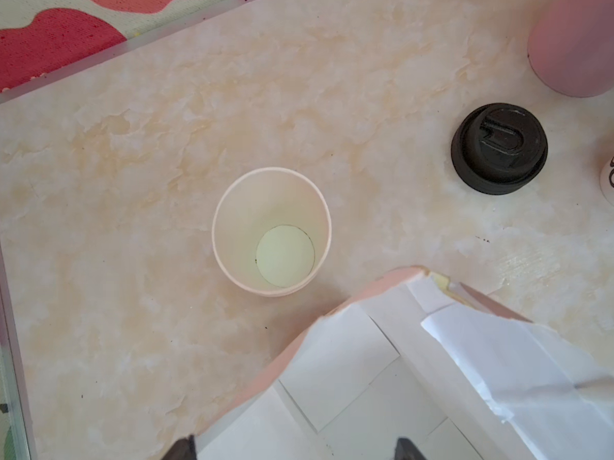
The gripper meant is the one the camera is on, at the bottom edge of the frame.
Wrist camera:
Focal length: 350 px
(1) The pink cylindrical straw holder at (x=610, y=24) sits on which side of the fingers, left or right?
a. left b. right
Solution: b
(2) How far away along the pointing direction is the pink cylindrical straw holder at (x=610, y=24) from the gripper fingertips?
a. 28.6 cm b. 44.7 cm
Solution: a
